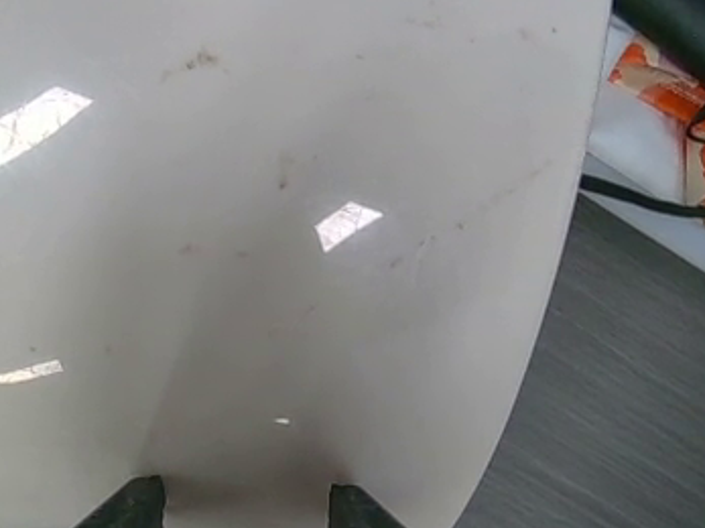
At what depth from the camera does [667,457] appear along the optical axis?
1.479 feet

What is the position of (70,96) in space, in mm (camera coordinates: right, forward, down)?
(-43, 117, -25)

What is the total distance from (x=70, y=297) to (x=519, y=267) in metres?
0.076

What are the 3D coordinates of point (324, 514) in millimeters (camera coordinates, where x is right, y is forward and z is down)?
(-5, 148, 47)

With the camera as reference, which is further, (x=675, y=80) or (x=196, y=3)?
(x=675, y=80)

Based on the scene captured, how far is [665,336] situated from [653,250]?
47 mm

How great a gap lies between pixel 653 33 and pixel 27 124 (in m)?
0.266

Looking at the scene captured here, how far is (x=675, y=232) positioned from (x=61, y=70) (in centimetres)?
25.9

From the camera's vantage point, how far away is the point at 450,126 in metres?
0.132

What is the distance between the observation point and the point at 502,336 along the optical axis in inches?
5.66

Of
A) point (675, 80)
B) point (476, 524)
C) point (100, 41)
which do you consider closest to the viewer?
point (100, 41)

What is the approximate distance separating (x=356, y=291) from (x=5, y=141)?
0.201ft

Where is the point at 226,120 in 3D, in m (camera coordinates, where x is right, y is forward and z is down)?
(-0.020, 0.123, -0.022)

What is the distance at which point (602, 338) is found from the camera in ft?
1.402

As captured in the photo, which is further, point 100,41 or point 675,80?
point 675,80

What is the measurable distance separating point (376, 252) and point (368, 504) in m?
0.041

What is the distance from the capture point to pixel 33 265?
0.122 meters

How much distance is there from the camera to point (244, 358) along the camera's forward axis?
0.444ft

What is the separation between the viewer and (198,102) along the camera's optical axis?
4.79 inches

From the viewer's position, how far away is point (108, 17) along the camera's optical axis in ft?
0.382

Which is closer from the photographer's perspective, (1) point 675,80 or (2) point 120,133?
(2) point 120,133

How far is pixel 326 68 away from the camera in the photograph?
0.125 meters

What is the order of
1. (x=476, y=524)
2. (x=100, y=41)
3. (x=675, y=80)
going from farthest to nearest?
(x=476, y=524)
(x=675, y=80)
(x=100, y=41)
